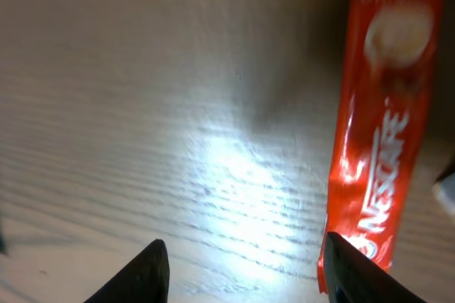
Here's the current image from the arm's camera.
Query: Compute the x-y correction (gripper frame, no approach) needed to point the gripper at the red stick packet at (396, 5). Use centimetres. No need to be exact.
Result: right: 5 cm and up: 7 cm
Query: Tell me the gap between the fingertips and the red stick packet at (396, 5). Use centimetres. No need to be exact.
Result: 9 cm
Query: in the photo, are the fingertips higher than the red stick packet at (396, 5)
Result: no
